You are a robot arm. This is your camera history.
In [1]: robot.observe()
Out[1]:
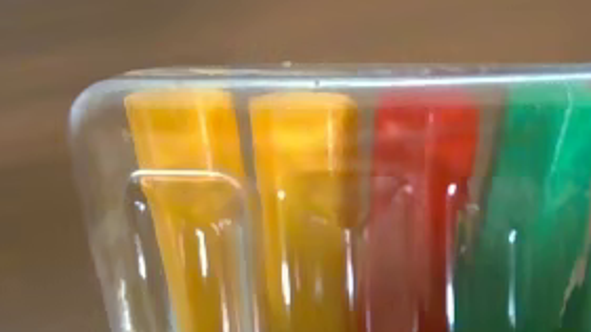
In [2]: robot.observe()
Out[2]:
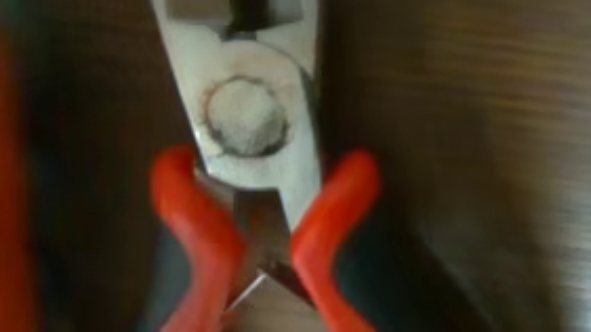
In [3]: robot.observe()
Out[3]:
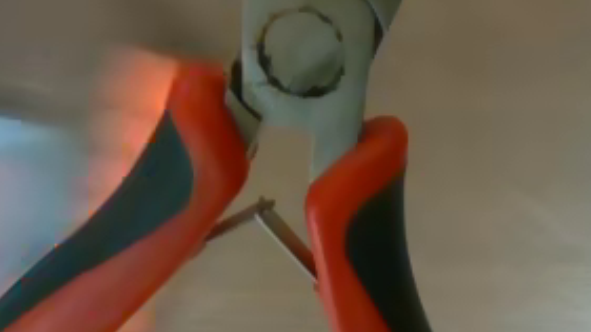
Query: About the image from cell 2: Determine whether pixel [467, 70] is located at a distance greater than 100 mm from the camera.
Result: No.
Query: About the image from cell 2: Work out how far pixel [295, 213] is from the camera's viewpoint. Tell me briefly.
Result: 76 mm.
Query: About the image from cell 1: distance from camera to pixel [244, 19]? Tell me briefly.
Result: Maybe 404 mm.
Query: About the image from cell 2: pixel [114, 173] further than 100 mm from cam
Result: No.
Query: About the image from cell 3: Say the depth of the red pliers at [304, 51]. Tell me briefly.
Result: Around 84 mm.
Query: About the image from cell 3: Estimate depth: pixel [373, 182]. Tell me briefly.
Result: The depth is 82 mm.
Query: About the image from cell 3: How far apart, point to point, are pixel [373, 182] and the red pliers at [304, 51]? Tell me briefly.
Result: 18 mm
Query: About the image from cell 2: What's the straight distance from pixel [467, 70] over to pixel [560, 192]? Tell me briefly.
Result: approx 18 mm
